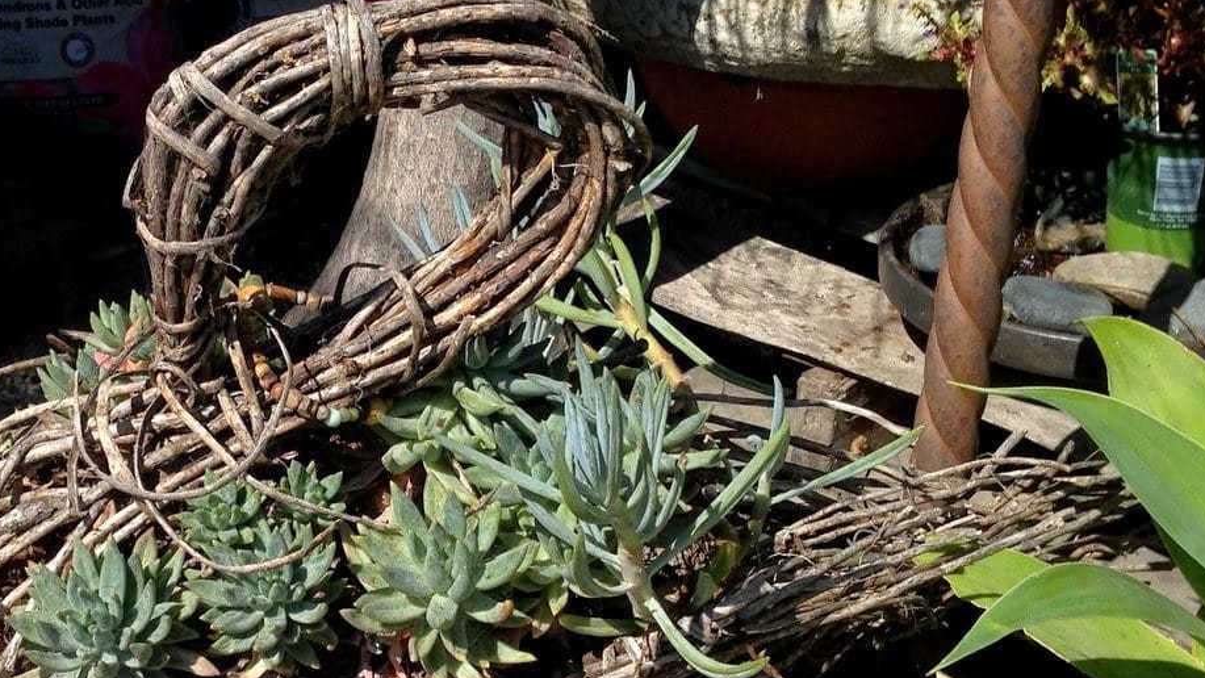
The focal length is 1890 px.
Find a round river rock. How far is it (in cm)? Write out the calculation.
Position in the image: (1053, 302)
Edges: (1003, 296), (1113, 313)
Span in the image = sqrt((1113 - 1003)**2 + (313 - 296)**2) = 111 px
Actual span ~ 8.5 cm
Depth = focal length * actual span / span in the image = 1890 * 8.5 / 111 = 144.7 cm
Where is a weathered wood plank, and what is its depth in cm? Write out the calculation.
Position in the image: (818, 321)
Edges: (668, 256), (1076, 430)
Span in the image = sqrt((1076 - 668)**2 + (430 - 256)**2) = 444 px
Actual span ~ 37.8 cm
Depth = focal length * actual span / span in the image = 1890 * 37.8 / 444 = 160.9 cm
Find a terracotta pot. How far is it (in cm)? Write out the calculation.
Position in the image: (808, 125)
Edges: (652, 104), (955, 142)
Span in the image = sqrt((955 - 652)**2 + (142 - 104)**2) = 305 px
Actual span ~ 27.5 cm
Depth = focal length * actual span / span in the image = 1890 * 27.5 / 305 = 170.4 cm
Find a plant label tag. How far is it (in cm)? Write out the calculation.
Position in the image: (1138, 91)
Edges: (1133, 53), (1143, 130)
Span in the image = sqrt((1143 - 1133)**2 + (130 - 53)**2) = 78 px
Actual span ~ 6.4 cm
Depth = focal length * actual span / span in the image = 1890 * 6.4 / 78 = 155.1 cm
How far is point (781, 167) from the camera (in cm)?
173.6
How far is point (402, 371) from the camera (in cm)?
113.3
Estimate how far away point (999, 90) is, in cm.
124.9
